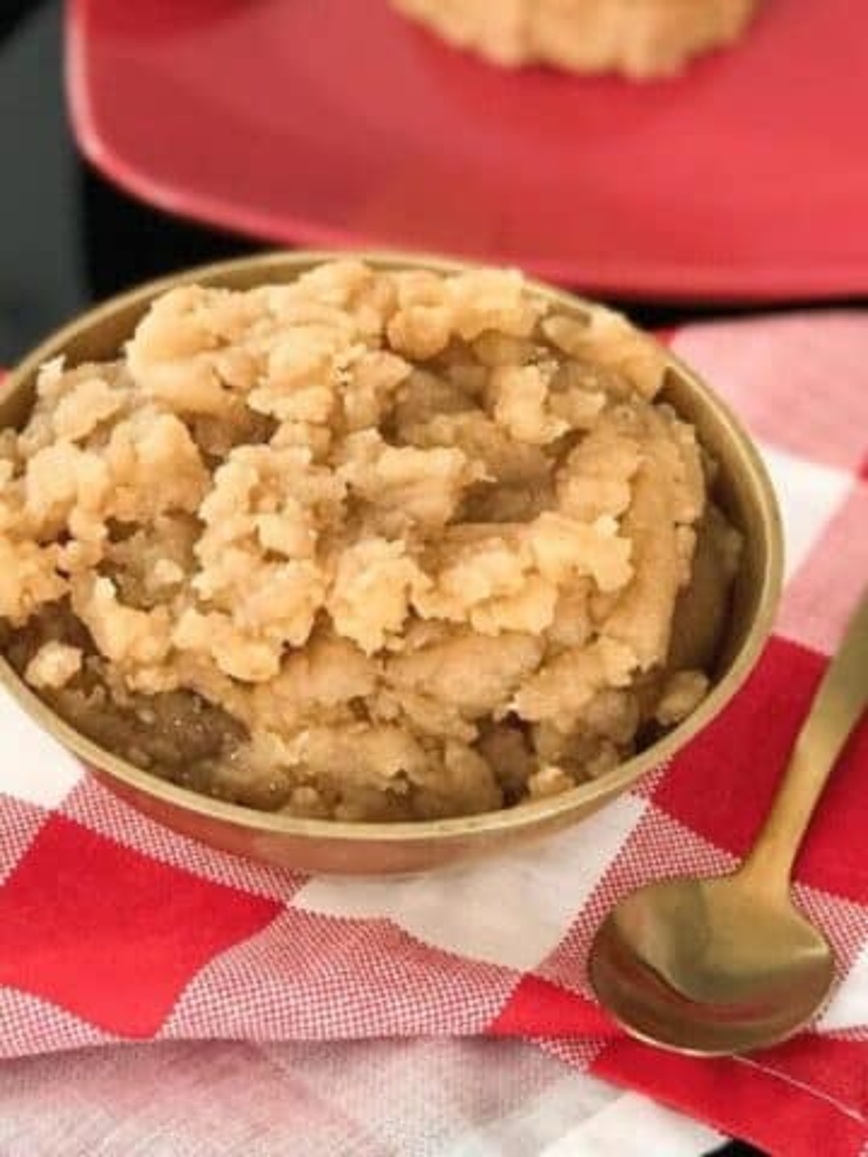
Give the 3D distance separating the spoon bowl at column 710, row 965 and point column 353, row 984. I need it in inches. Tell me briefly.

Roughly 1.9 inches.

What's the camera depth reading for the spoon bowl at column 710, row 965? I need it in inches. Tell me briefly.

Somewhere near 17.7 inches.

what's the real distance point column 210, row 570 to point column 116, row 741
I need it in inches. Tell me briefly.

Around 1.1 inches, point to point.

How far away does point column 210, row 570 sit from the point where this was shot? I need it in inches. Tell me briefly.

16.7 inches from the camera.

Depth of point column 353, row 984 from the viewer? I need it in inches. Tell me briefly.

Maybe 17.6 inches.

